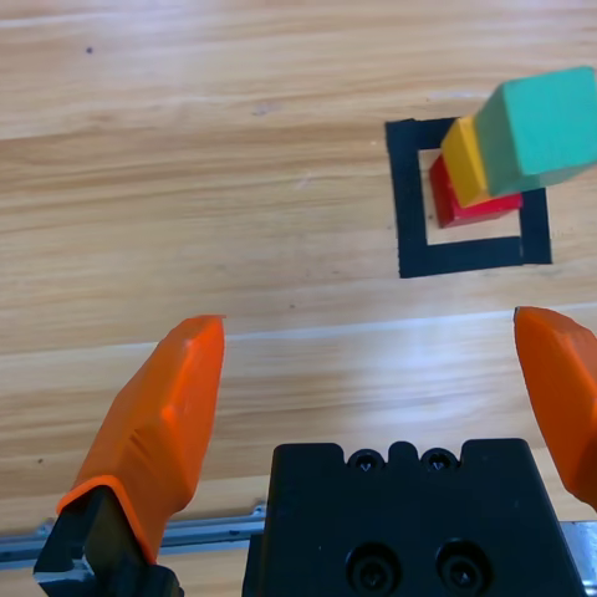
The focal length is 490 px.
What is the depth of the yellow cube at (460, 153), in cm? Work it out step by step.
True size ≈ 4.2 cm
Opposite edges: (454, 122), (472, 204)
Apparent size = √((472 − 454)² + (204 − 122)²) = 84 px
Depth = focal length × true size / apparent size = 490 × 4.2 / 84 = 24.5 cm
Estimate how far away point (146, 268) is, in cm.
31.5
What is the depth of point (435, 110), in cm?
32.1
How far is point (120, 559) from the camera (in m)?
0.077
